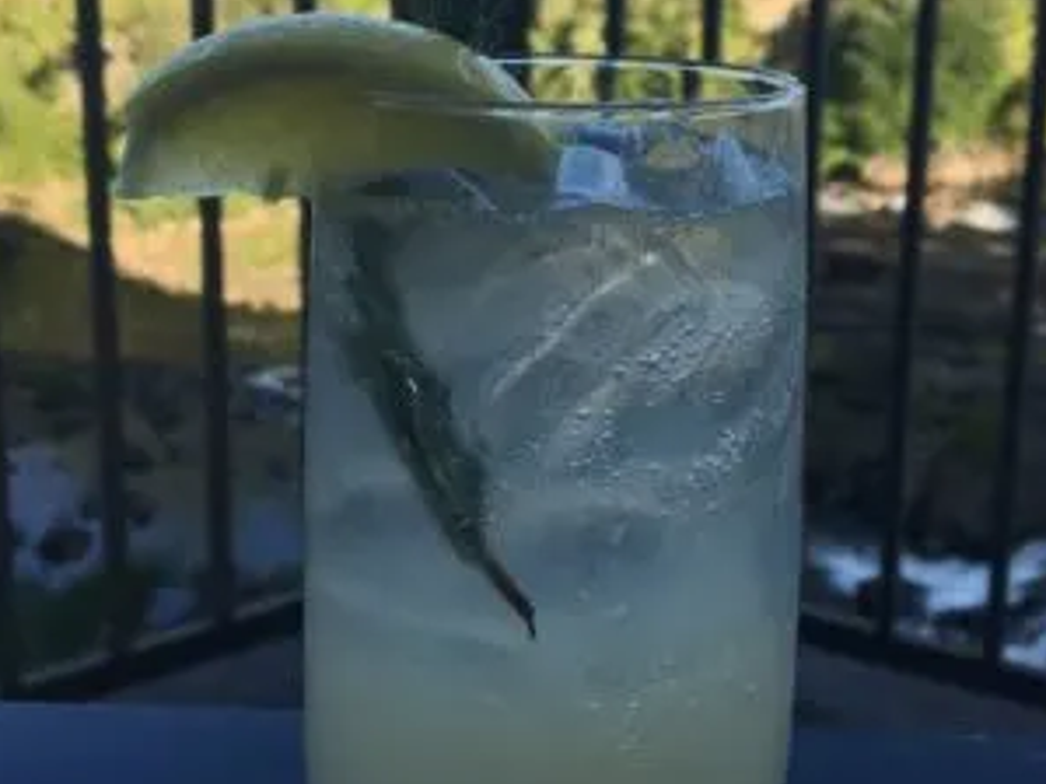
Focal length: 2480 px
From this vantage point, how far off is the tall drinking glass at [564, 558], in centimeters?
That's 34.6 cm.
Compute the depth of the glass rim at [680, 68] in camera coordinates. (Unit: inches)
Roughly 15.7 in.
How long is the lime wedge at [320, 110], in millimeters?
About 55 mm, I think.
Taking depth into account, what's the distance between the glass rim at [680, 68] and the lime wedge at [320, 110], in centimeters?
Approximately 7.9 cm.
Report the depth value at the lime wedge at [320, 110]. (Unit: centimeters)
The depth is 34.0 cm.
